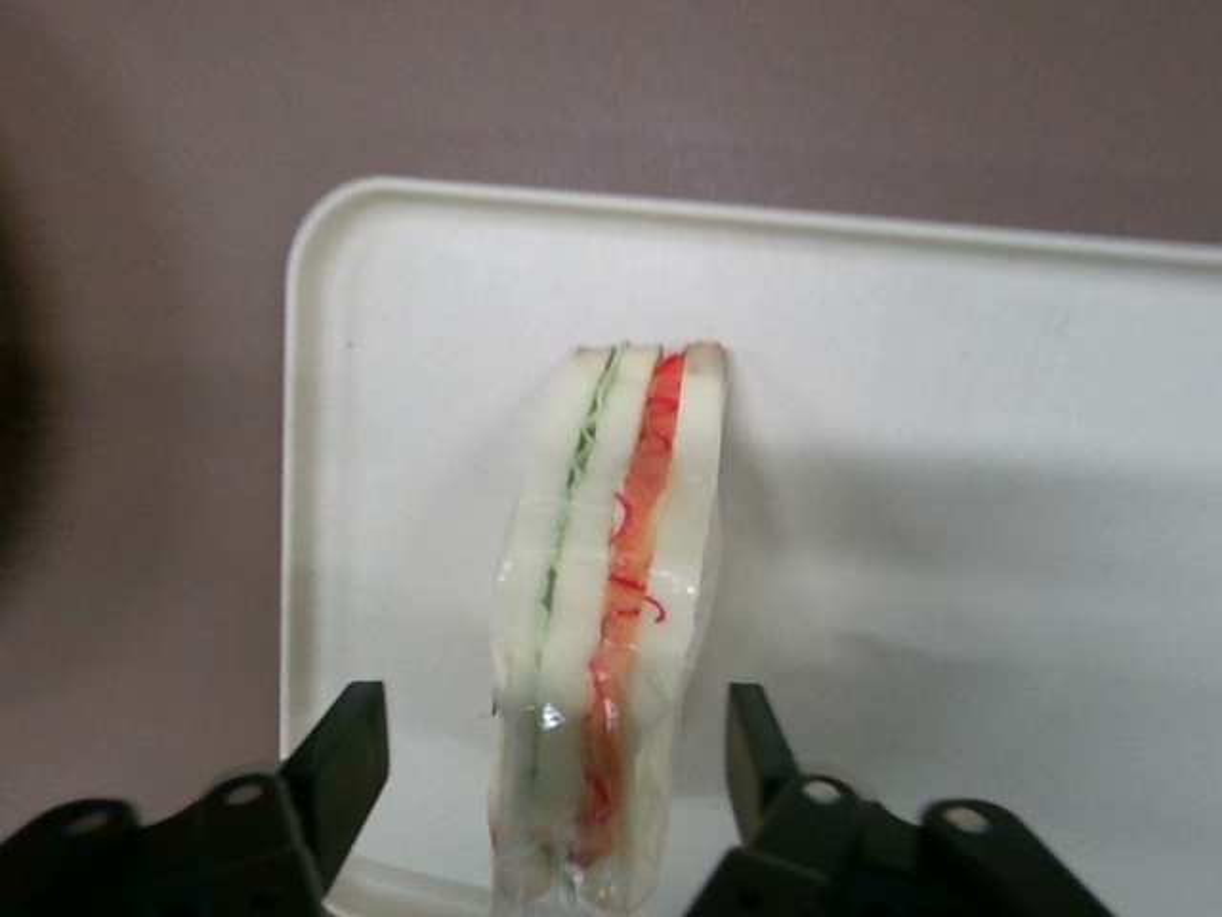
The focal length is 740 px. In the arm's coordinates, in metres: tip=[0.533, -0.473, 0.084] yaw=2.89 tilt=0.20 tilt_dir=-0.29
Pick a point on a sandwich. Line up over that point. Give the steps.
Sandwich: pixel (608, 629)
Going straight down, the gripper lands at: (561, 705)
Offset right in the image ≈ 0.010 m
Offset up in the image ≈ 0.017 m
Image right, in the arm's axes = (cos(yaw), sin(yaw)) = (cos(2.89), sin(2.89)) = (-0.969, 0.249)
Image up, in the arm's axes = (-sin(yaw), cos(yaw)) = (-0.249, -0.969)
Move = offset right × image right + offset up × image up = 0.010 × (-0.969, 0.249) + 0.017 × (-0.249, -0.969) = (-0.014, -0.014) m
New position = tip + move = (0.533, -0.473) + (-0.014, -0.014) = (0.519, -0.487) m
Distance to move = √((-0.014)² + (-0.014)²) = 0.01980 m
Lined up before moving (within 0.02 m)? 0.01980 < 0.02, so yes
